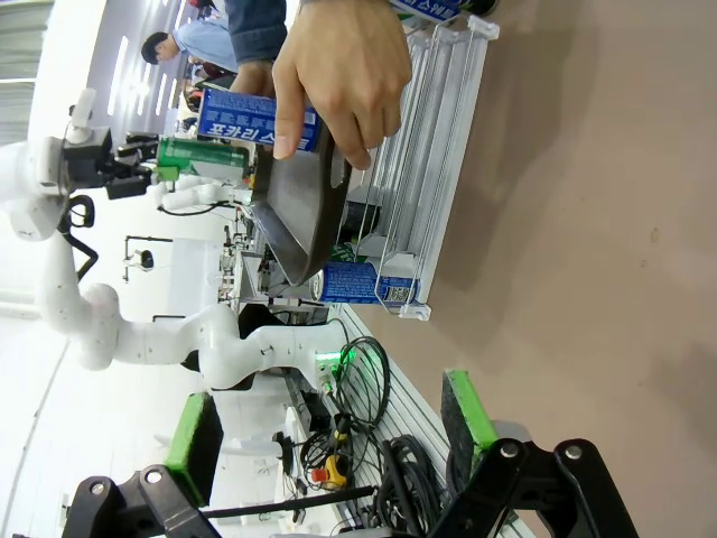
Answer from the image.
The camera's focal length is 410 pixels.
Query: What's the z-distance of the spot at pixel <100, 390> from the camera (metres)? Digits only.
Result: 3.043
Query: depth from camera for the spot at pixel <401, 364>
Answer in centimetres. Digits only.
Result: 57.1
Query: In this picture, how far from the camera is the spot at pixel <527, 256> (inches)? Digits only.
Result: 14.5
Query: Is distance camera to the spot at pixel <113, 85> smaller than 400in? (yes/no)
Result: Yes
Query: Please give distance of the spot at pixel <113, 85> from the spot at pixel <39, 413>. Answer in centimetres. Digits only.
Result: 368.4
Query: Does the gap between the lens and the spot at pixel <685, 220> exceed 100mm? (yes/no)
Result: Yes
